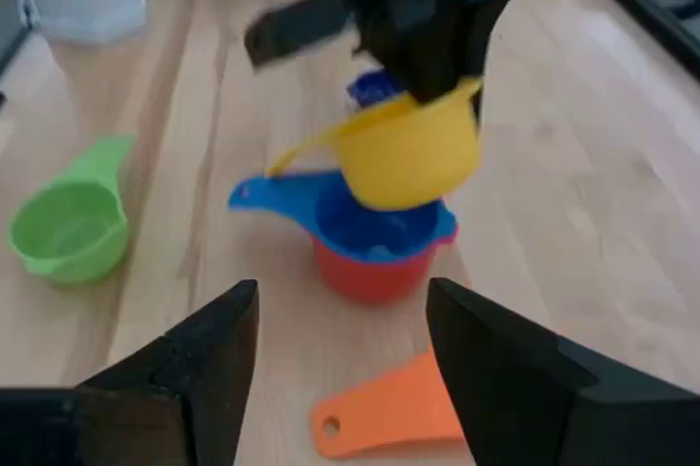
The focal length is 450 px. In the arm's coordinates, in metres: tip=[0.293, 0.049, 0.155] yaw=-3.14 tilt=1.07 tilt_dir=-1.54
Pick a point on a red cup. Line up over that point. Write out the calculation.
Red cup: at (368, 275)
Spot straight below the gripper: (333, 453)
Gap right in the picture ~ 0.024 m
Gap up in the picture ~ 0.090 m
Picture right, in the arm's axes = (cos(yaw), sin(yaw)) = (cos(-3.14), sin(-3.14)) = (-1.000, -0.002)
Picture up, in the arm's axes = (-sin(yaw), cos(yaw)) = (0.002, -1.000)
Move = gap right * picture right + gap up * picture up = 0.024 * (-1.000, -0.002) + 0.090 * (0.002, -1.000) = (-0.024, -0.090) m
Goal = tip + move = (0.293, 0.049) + (-0.024, -0.090) = (0.269, -0.041) m
Distance to move = sqrt((-0.024)**2 + (-0.090)**2) = 0.093 m
Lined up already (within 0.02 m)? 0.093 >= 0.02, so no
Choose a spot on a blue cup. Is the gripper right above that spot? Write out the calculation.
Blue cup: at (372, 224)
Spot straight below the gripper: (333, 453)
Gap right in the picture ~ 0.030 m
Gap up in the picture ~ 0.127 m
Picture right, in the arm's axes = (cos(yaw), sin(yaw)) = (cos(-3.14), sin(-3.14)) = (-1.000, -0.002)
Picture up, in the arm's axes = (-sin(yaw), cos(yaw)) = (0.002, -1.000)
Move = gap right * picture right + gap up * picture up = 0.030 * (-1.000, -0.002) + 0.127 * (0.002, -1.000) = (-0.030, -0.127) m
Goal = tip + move = (0.293, 0.049) + (-0.030, -0.127) = (0.263, -0.078) m
Distance to move = sqrt((-0.030)**2 + (-0.127)**2) = 0.130 m
Lined up (within 0.02 m)? 0.130 >= 0.02, so no
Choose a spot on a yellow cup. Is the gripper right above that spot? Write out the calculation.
Yellow cup: at (415, 144)
Spot straight below the gripper: (333, 453)
Gap right in the picture ~ 0.044 m
Gap up in the picture ~ 0.113 m
Picture right, in the arm's axes = (cos(yaw), sin(yaw)) = (cos(-3.14), sin(-3.14)) = (-1.000, -0.002)
Picture up, in the arm's axes = (-sin(yaw), cos(yaw)) = (0.002, -1.000)
Move = gap right * picture right + gap up * picture up = 0.044 * (-1.000, -0.002) + 0.113 * (0.002, -1.000) = (-0.044, -0.113) m
Goal = tip + move = (0.293, 0.049) + (-0.044, -0.113) = (0.249, -0.064) m
Distance to move = sqrt((-0.044)**2 + (-0.113)**2) = 0.121 m
Lined up (within 0.02 m)? 0.121 >= 0.02, so no
